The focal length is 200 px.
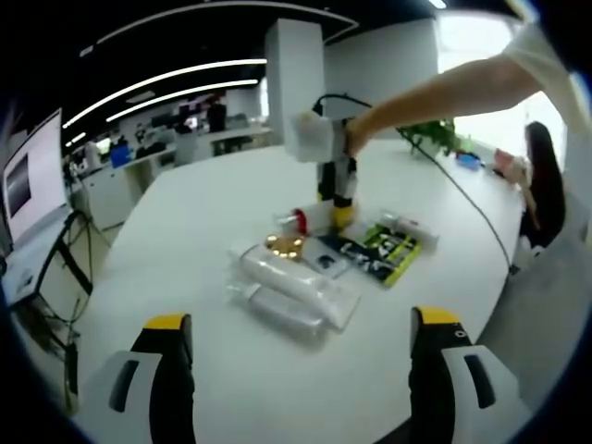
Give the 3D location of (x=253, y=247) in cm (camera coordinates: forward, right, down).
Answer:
(27.1, -6.5, 3.6)

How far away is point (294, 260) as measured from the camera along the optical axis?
287 millimetres

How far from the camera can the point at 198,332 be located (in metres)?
0.18

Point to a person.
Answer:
[544,184]

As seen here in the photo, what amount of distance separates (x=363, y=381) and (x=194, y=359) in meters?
0.17

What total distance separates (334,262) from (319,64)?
330.0 cm

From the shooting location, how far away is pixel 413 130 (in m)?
0.82

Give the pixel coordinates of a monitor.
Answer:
(31, 176)

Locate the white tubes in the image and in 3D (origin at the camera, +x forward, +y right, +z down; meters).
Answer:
(291, 286), at (0.222, -0.010, 0.075)

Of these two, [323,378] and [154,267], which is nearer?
[323,378]

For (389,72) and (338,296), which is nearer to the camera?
(338,296)

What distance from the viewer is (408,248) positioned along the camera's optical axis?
0.942ft

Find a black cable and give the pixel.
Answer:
(467, 200)

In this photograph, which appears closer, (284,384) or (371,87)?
(284,384)

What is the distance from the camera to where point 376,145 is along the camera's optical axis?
45.07 inches

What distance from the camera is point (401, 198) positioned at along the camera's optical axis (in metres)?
0.46

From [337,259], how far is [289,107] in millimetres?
2876

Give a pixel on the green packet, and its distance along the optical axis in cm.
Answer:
(393, 252), 28.2 cm

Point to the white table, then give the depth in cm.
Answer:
[186, 214], 43.2 cm

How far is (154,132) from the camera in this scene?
11.501ft

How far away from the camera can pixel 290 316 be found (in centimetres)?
18.2

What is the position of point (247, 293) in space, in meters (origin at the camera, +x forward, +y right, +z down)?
(0.205, -0.059, 0.080)

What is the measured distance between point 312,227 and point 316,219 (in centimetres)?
1.5
